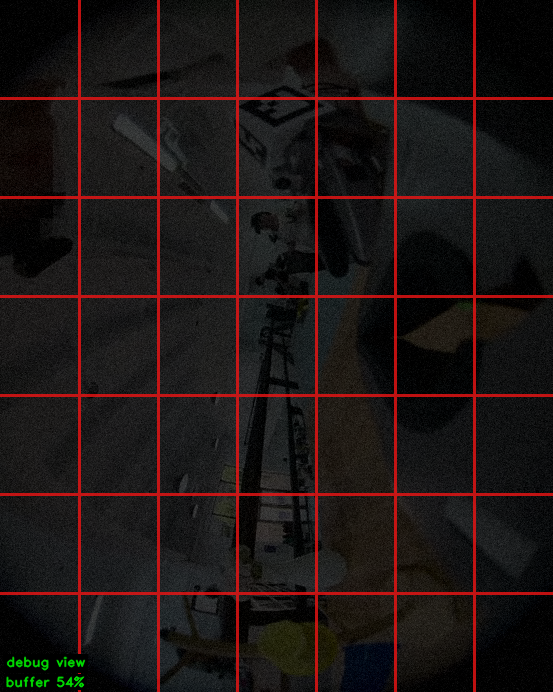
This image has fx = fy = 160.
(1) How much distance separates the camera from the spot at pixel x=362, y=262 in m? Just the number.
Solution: 0.11
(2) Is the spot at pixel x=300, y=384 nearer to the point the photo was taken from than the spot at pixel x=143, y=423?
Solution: yep
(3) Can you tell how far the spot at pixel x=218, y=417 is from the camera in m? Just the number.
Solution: 6.27
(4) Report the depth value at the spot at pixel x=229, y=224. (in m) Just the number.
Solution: 4.78
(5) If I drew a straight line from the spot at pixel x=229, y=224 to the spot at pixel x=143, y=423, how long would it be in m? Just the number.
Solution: 6.63
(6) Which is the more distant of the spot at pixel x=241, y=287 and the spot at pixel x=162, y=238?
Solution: spot at pixel x=241, y=287
